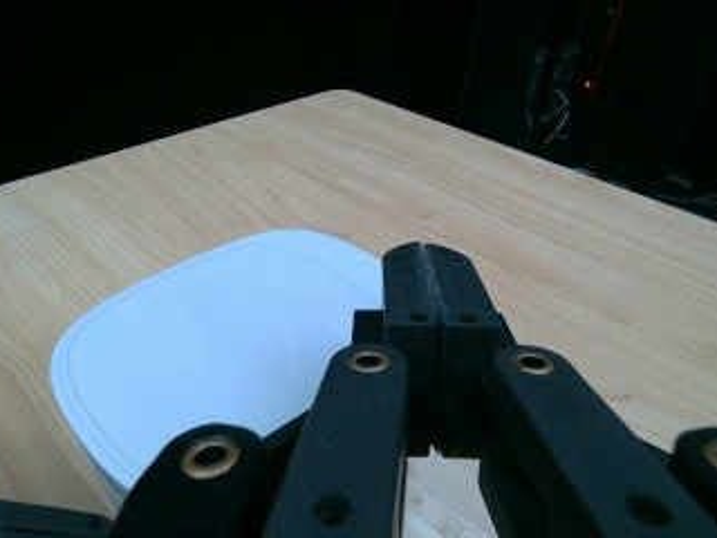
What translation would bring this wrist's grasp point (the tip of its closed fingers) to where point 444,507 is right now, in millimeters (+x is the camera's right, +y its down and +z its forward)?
(23, 97, 97)

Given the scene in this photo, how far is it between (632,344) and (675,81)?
3.837 feet

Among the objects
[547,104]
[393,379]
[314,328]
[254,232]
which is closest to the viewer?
[393,379]

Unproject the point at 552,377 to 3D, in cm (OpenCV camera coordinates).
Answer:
(2.7, 1.5, 6.7)

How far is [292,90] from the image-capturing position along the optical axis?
1063 millimetres

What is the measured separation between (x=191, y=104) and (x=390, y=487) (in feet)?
3.094

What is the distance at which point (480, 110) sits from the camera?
1301mm

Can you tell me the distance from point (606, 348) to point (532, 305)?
0.165 ft

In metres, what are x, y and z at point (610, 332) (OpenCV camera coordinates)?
(0.156, 0.040, 0.293)

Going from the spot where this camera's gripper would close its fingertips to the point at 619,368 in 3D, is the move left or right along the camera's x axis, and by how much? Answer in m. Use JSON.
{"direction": "right", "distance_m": 0.135}

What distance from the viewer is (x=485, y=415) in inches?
3.06

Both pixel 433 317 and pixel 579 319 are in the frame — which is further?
pixel 579 319

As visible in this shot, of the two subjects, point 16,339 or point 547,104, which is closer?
point 16,339

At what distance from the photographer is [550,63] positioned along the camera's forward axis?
1.465m

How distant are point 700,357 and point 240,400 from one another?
0.272 meters

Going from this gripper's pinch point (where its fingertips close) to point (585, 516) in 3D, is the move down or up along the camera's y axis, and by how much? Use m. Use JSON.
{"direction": "down", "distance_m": 0.018}

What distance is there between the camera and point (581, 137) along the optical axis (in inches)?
60.75

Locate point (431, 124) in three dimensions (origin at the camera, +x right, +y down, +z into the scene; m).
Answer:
(0.082, -0.161, 0.540)

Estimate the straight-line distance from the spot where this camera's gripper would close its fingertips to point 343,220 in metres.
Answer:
0.275

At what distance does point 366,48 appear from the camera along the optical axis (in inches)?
46.60

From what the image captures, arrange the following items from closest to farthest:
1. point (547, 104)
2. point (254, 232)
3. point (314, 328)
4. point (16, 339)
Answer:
point (314, 328) < point (16, 339) < point (254, 232) < point (547, 104)

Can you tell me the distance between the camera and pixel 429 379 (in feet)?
0.266

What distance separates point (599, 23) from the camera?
55.48 inches

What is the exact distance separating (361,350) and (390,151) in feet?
1.401

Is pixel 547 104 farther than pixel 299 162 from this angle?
Yes

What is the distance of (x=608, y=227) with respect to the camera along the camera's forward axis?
0.386 metres

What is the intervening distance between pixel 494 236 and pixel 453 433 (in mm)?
308
